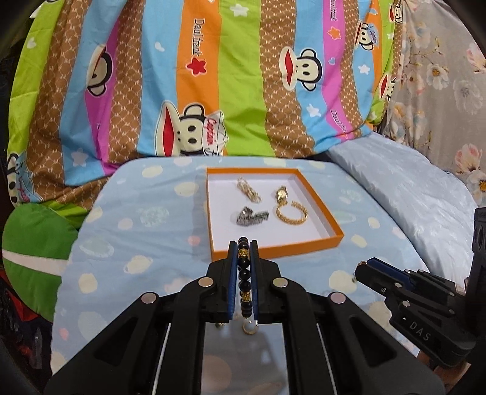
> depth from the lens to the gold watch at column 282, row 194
366 millimetres
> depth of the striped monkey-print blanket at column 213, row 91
494 millimetres
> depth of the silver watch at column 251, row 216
307 millimetres
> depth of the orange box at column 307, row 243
250 millimetres
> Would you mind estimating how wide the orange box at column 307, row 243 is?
219 millimetres
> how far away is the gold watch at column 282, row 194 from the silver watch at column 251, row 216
95 millimetres
